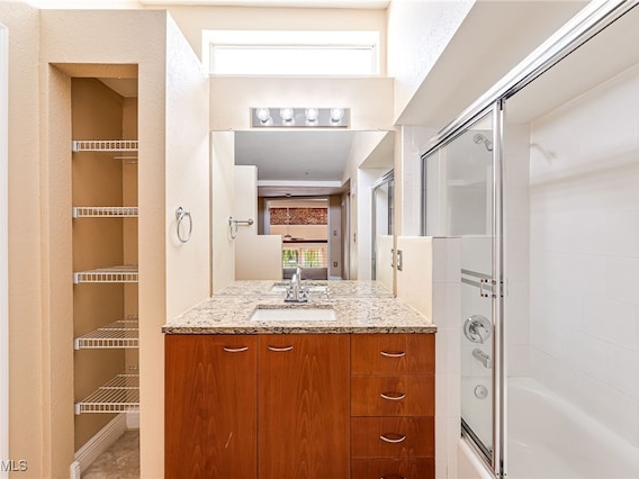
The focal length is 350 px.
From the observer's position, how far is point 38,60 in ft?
5.03

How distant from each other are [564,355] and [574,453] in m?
0.51

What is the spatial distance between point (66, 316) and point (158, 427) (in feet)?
2.30

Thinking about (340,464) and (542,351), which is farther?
(542,351)

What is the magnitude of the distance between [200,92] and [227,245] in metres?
0.94

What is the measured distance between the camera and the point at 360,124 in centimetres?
224

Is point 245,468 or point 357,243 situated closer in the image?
point 245,468

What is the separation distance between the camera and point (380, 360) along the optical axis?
158 centimetres

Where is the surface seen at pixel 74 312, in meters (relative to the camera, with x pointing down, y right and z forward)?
(0.38, -1.29, 1.78)

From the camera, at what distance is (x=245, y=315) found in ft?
5.79

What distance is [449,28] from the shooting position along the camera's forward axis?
4.17ft

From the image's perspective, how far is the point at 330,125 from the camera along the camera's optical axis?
223 cm

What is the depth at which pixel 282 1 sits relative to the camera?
2.21 metres

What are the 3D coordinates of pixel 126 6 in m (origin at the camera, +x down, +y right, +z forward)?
(-1.44, -1.19, 2.11)

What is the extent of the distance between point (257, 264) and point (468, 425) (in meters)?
1.47

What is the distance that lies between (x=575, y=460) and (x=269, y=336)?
1.80 metres

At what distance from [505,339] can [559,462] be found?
3.84 feet

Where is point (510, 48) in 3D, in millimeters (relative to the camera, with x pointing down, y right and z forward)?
(-722, 720, 1333)

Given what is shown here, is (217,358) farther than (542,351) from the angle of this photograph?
No

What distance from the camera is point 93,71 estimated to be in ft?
5.32

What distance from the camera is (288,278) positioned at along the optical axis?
2297mm
